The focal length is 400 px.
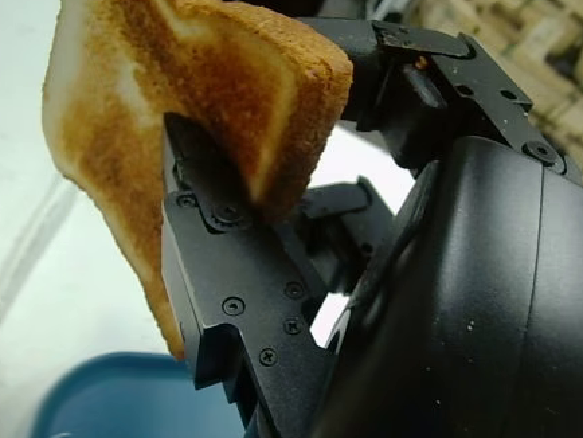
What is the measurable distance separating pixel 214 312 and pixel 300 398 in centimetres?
2.0

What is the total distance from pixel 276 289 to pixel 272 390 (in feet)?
0.057

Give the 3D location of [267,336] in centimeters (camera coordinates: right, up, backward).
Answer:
(-0.4, -1.9, -6.7)

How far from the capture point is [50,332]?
0.725 ft

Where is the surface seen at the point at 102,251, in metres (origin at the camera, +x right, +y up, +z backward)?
(-0.117, -0.021, -0.265)

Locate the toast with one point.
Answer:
(171, 92)

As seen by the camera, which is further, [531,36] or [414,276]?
[531,36]

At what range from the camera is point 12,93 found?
317mm

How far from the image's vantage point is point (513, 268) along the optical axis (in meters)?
0.060

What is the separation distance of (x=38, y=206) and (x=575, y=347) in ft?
0.954

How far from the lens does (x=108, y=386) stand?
8.27 inches

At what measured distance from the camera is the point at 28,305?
225 millimetres

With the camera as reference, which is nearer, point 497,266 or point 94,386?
point 497,266

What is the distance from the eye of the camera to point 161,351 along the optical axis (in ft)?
0.788

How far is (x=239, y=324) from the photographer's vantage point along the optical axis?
67 millimetres

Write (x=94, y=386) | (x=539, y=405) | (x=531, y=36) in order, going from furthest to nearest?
(x=531, y=36) → (x=94, y=386) → (x=539, y=405)

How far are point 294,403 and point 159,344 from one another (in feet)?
0.663

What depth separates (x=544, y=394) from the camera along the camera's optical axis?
0.051 meters
